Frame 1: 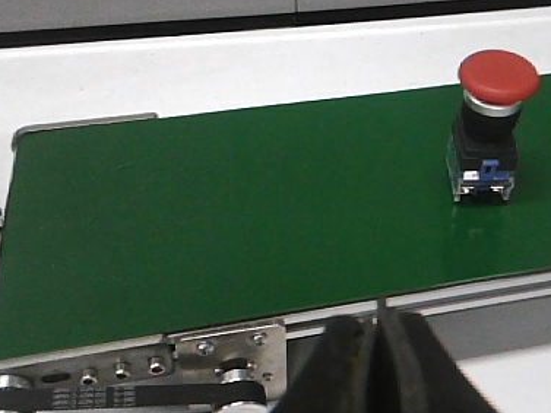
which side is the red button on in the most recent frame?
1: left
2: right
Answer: 2: right
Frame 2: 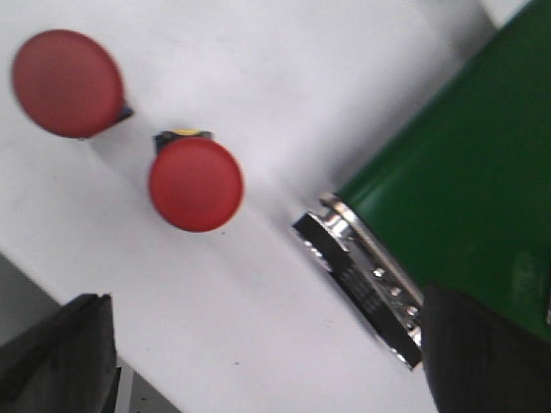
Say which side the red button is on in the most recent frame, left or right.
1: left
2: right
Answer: 1: left
